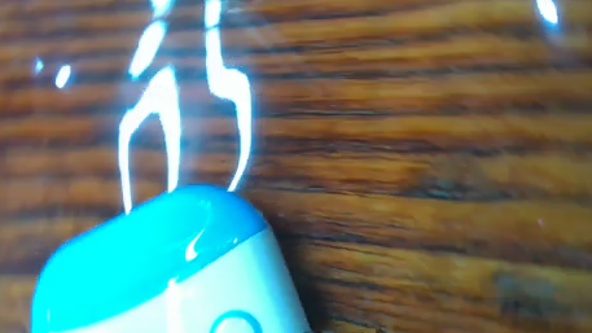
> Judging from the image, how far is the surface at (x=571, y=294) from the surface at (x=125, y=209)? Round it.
About 25 cm.
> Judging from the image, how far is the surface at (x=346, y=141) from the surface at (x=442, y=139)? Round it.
About 5 cm.
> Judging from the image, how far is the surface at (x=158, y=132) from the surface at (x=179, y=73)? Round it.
About 4 cm.
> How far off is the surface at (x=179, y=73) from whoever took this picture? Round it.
About 35 cm.
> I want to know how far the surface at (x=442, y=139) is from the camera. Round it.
About 29 cm.
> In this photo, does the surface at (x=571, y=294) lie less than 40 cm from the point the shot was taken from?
Yep.
